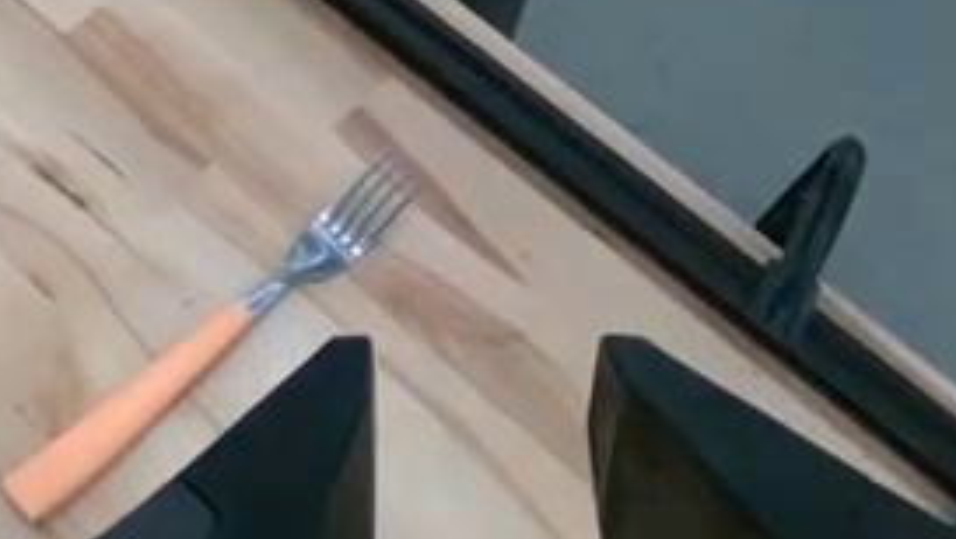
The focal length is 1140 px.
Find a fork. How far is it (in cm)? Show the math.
Position in the image: (208, 358)
Endpoints: (18, 506), (408, 175)
Size in the image = √((408 − 18)² + (506 − 175)²) = 512 px
Actual size ≈ 20.4 cm
Depth = focal length × actual size / size in the image = 1140 × 20.4 / 512 = 45.4 cm
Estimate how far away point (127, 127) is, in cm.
48.7
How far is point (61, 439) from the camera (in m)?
0.42
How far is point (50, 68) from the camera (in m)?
0.50
